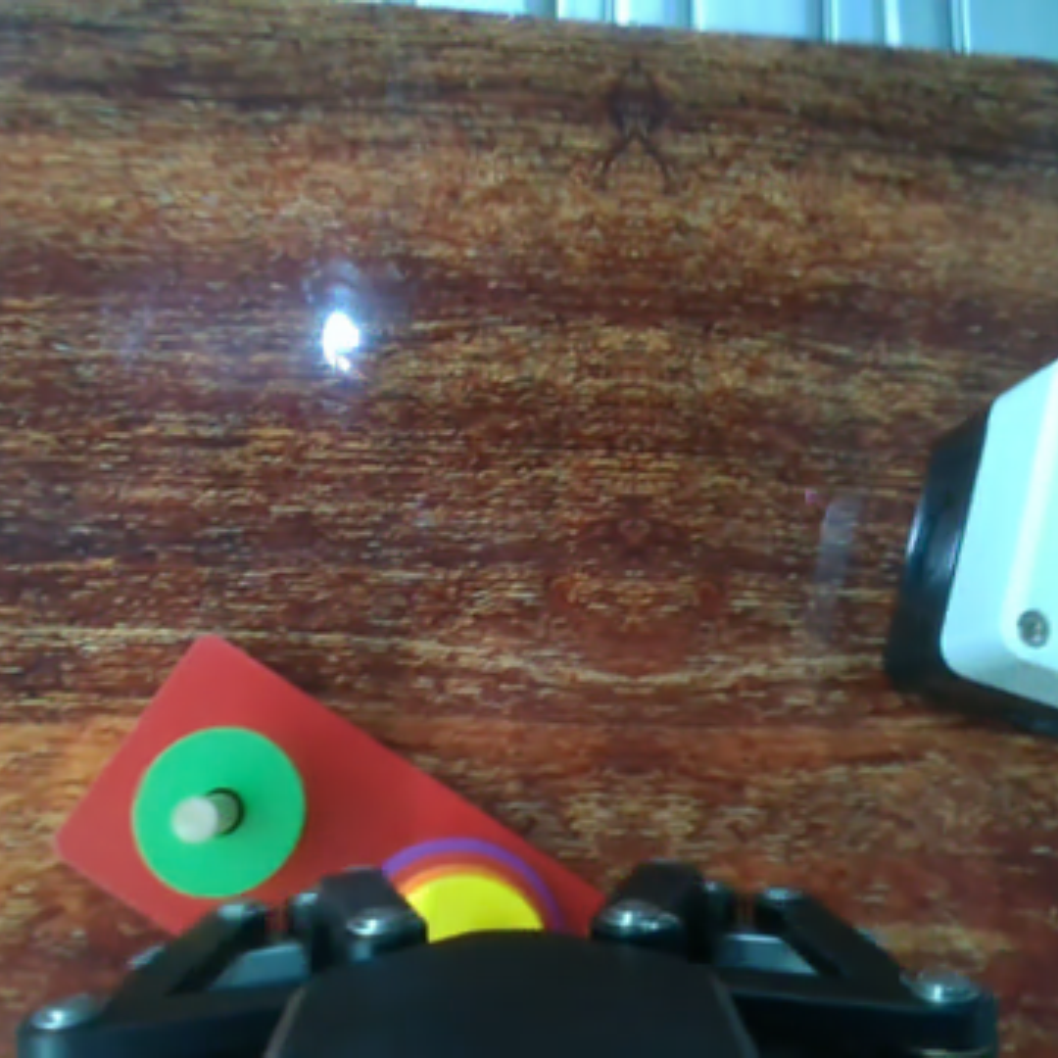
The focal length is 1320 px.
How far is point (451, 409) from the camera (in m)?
0.337
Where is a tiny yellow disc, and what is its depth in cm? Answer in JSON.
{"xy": [459, 900], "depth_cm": 26.9}
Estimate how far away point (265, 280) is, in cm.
33.9
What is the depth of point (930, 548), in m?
0.333
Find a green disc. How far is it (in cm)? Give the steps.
Location: (218, 759)
Endpoints: (157, 874), (281, 749)
Apparent size = sqrt((281 - 157)**2 + (874 - 749)**2) = 176 px
Real size ~ 3.4 cm
Depth = focal length * real size / apparent size = 1320 * 3.4 / 176 = 25.5 cm
